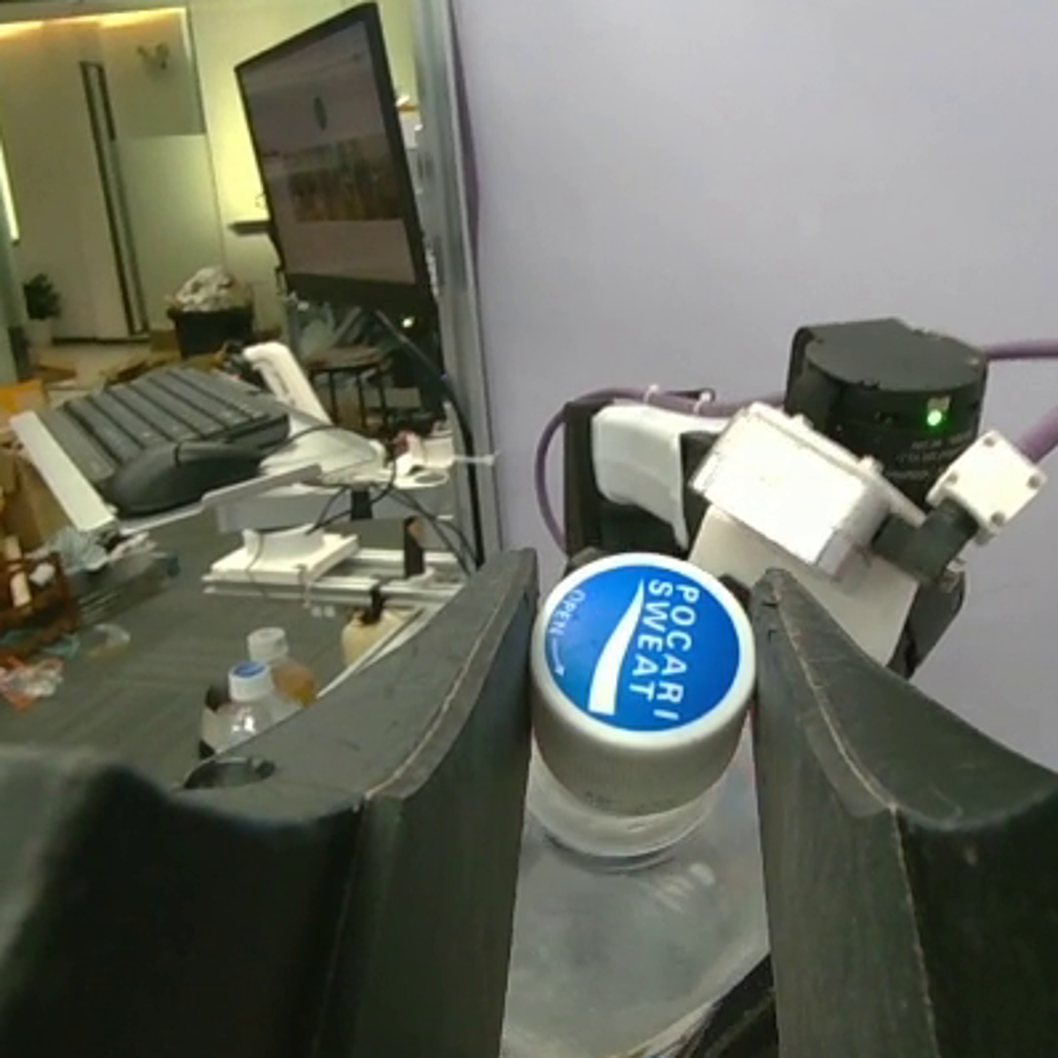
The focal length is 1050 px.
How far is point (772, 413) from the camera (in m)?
0.25
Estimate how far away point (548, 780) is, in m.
0.14
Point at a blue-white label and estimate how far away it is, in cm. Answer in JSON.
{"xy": [644, 647], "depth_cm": 12.9}
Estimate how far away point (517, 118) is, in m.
0.81
